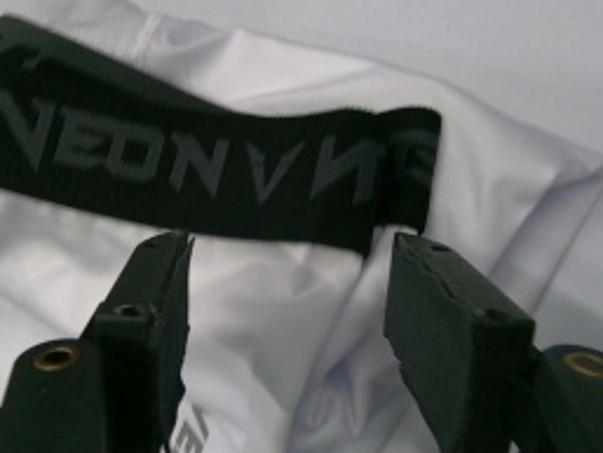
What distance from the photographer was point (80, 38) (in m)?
0.193

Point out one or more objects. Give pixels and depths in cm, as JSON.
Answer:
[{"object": "white cloth", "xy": [259, 303], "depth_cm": 12.3}]

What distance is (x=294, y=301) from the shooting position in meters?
0.121

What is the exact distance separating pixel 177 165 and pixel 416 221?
0.072 metres

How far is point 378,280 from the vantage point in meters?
0.123

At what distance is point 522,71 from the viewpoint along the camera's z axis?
161mm

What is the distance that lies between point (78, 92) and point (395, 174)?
9.8cm

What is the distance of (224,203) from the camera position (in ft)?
0.478

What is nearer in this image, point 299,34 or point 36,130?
point 36,130

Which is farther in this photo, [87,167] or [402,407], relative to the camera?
[87,167]

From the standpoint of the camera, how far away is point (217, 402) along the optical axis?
0.415 ft

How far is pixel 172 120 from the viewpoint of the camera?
155mm

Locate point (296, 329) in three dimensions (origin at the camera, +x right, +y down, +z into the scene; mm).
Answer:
(-1, 24, 118)

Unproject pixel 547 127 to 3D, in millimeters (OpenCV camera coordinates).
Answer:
(67, -27, 149)

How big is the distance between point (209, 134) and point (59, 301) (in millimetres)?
74

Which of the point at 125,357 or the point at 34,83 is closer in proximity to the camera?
the point at 125,357

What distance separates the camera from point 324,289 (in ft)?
0.397

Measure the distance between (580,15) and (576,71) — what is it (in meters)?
0.021
